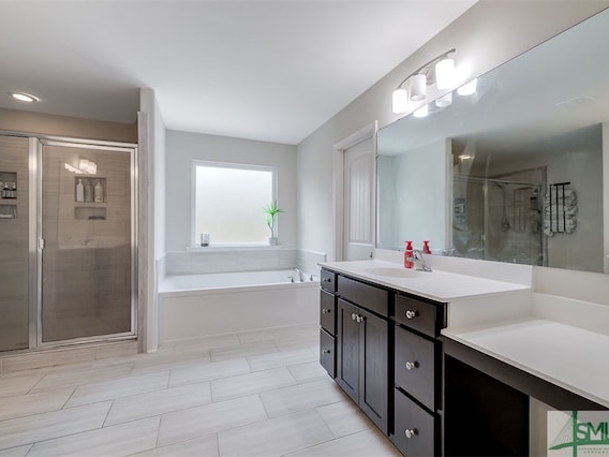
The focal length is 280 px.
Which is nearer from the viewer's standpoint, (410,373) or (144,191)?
(410,373)

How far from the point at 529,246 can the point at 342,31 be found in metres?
1.67

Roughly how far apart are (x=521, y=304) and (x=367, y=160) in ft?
5.88

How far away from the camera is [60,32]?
1.90 m

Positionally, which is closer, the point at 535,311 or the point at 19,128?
the point at 535,311

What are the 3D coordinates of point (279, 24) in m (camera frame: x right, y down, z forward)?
(-0.15, -1.28, 1.78)

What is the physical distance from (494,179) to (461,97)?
55 cm

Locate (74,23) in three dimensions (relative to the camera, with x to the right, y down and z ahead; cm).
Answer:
(-143, -128, 181)

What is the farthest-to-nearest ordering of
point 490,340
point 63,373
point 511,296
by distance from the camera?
point 63,373 → point 511,296 → point 490,340

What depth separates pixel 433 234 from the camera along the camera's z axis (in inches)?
73.7

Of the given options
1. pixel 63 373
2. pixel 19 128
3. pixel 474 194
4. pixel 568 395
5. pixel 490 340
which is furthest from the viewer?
pixel 19 128

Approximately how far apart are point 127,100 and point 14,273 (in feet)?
6.49

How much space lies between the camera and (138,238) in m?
2.74

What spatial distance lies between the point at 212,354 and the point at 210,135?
288cm

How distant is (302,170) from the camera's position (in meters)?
4.21

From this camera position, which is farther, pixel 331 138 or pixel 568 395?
pixel 331 138

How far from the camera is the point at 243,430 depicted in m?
1.60

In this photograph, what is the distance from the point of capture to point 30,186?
276cm

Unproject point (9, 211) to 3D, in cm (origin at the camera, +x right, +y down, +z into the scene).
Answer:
(-282, -16, 281)

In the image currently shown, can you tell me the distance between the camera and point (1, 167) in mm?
2773

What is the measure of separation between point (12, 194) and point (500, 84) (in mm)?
4072

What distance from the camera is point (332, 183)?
128 inches

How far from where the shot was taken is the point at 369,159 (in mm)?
2653
